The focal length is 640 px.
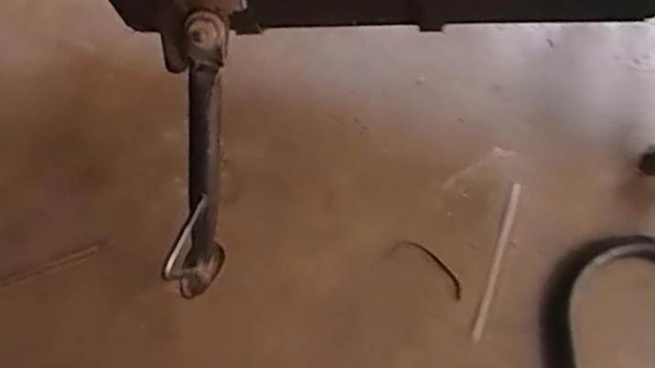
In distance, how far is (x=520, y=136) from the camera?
627 millimetres

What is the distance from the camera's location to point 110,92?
648mm

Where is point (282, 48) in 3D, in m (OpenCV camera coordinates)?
(-0.046, -0.137, 0.654)

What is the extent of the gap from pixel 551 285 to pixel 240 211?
0.29 m

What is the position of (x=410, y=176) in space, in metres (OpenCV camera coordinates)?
(0.079, -0.007, 0.617)

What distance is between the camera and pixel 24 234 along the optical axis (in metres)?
0.62

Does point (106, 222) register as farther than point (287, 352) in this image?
Yes

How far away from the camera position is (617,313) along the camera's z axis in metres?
0.56

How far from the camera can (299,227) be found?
1.946 ft

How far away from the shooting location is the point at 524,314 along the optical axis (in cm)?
56.2

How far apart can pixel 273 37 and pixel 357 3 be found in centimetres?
21.2

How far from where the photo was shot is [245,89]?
2.091 feet

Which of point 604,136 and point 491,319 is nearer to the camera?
point 491,319

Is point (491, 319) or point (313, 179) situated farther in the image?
point (313, 179)

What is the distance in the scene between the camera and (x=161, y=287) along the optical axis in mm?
585

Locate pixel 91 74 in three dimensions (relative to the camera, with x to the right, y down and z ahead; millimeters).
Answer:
(-241, -112, 658)

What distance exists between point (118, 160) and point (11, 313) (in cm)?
16.7

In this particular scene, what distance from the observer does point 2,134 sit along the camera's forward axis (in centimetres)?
65.3

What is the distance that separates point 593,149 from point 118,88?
47.1 centimetres

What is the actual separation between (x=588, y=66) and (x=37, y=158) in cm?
55.8

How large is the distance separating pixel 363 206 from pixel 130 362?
0.823 ft
